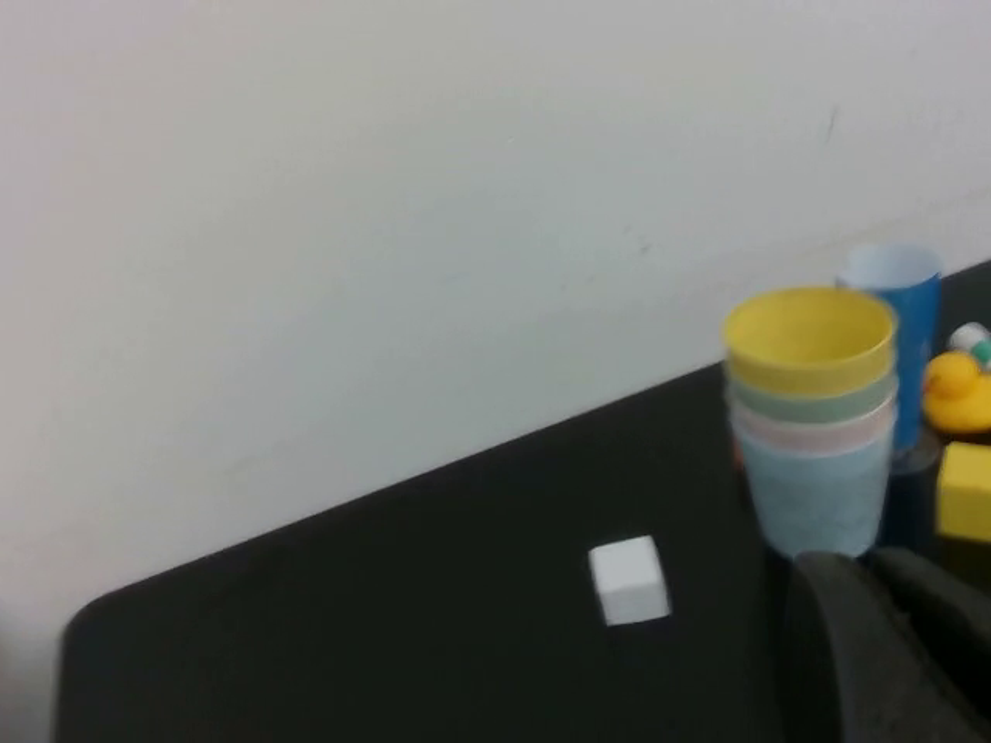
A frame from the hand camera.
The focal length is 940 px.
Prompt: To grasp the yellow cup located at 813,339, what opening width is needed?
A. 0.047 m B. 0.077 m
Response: B

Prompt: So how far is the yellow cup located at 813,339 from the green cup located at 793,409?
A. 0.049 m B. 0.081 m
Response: A

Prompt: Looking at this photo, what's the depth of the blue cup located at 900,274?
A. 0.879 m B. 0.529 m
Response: B

